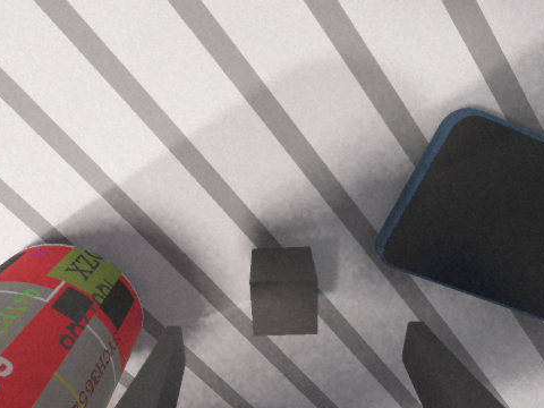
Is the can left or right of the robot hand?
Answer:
left
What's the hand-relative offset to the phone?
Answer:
9.7 centimeters to the right / 1.9 centimeters up / 4.8 centimeters forward
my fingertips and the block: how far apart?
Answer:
3.1 centimeters
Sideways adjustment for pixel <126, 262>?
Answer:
7.6 centimeters to the left
